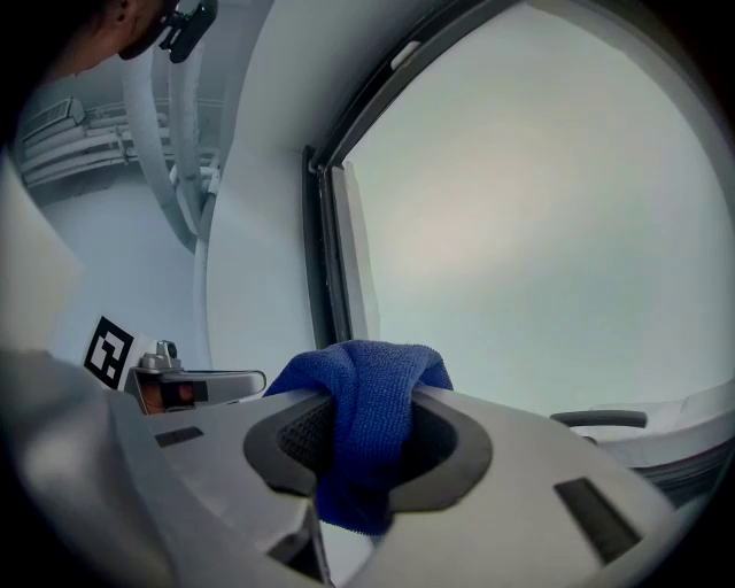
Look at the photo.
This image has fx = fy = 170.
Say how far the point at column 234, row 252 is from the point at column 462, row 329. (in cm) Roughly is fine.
51 centimeters

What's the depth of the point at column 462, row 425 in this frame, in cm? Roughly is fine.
5 centimeters

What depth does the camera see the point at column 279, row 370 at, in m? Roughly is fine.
0.37 meters

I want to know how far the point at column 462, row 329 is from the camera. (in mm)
250 millimeters

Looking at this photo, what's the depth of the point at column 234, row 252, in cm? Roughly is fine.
36 centimeters

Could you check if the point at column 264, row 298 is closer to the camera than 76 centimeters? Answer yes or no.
yes

